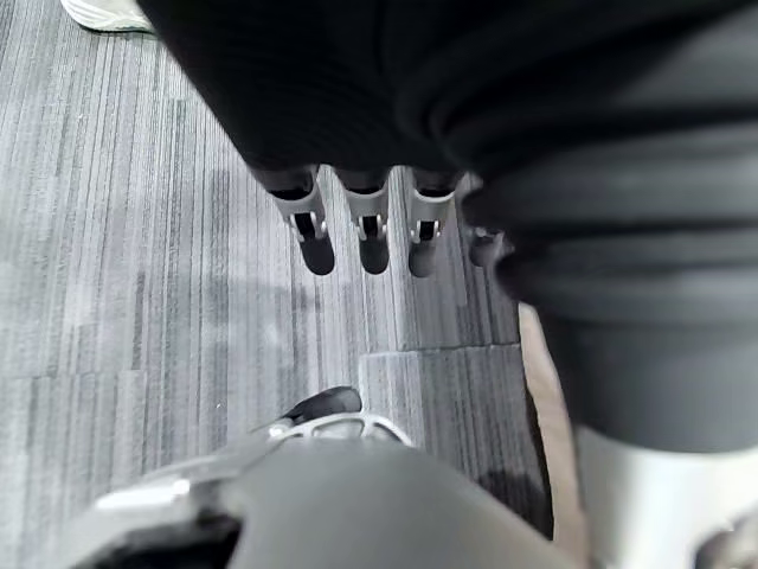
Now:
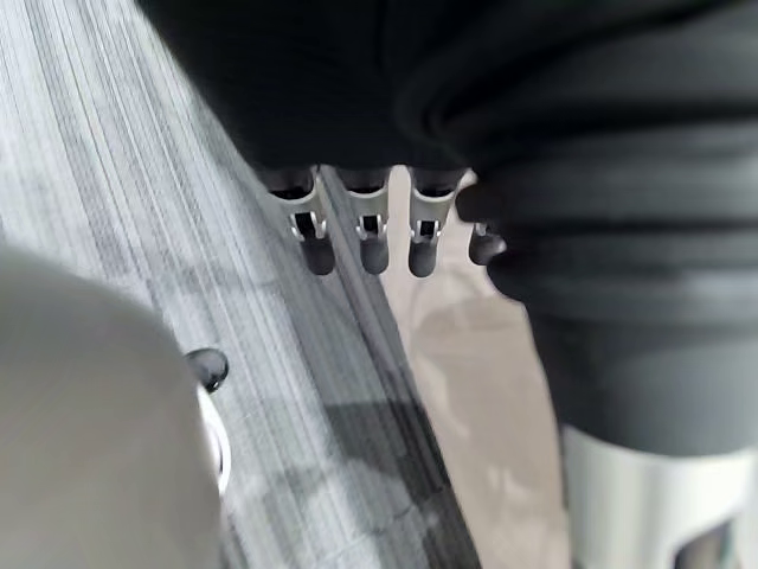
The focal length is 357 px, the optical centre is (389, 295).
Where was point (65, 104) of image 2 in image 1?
hidden
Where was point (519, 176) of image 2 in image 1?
on the gripper
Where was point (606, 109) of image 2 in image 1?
on the gripper
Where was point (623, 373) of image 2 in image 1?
on the gripper
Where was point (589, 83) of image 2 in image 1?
on the gripper
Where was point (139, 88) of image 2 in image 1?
hidden
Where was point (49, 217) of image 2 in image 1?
hidden
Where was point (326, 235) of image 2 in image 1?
on the gripper
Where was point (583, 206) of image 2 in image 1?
on the gripper
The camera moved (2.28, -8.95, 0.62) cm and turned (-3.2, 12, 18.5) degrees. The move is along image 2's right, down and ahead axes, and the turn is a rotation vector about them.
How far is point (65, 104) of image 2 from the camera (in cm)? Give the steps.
Same point in image 1: hidden, so can't triangulate
Depth: about 52.2 cm
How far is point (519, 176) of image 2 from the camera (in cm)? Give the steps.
Same point in image 1: it moves with the camera, so can't triangulate
Depth: about 5.7 cm
